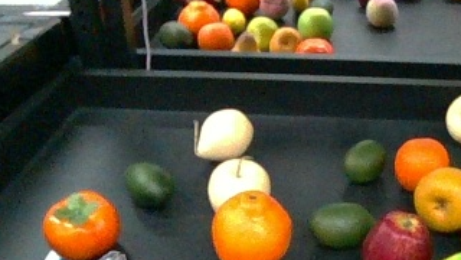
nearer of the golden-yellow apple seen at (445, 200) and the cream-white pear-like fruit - The golden-yellow apple.
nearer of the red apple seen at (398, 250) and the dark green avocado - The red apple.
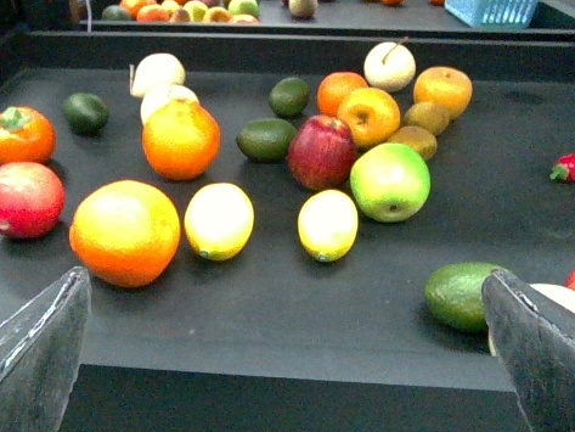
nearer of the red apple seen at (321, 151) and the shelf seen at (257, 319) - The shelf.
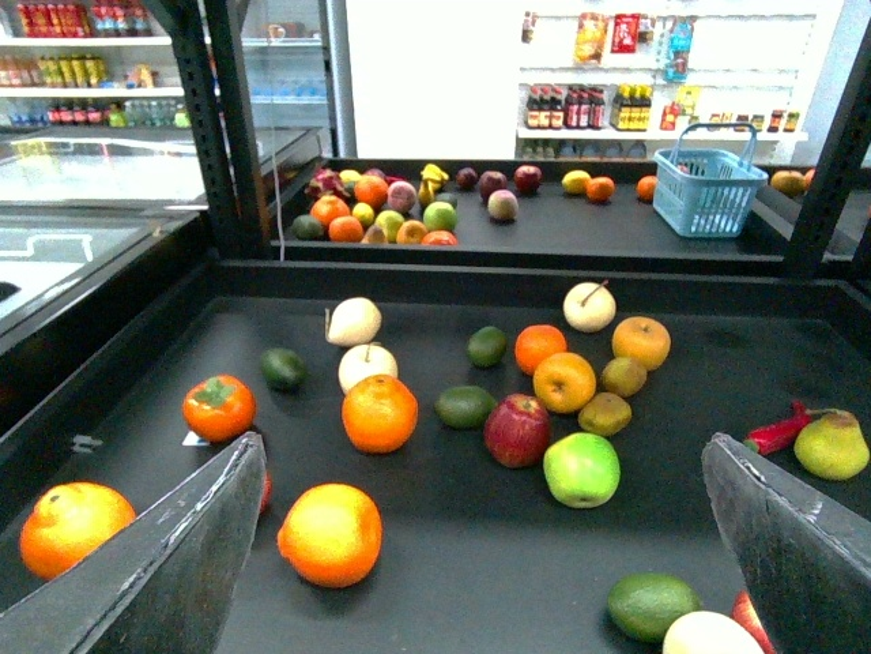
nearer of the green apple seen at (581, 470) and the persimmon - The green apple.
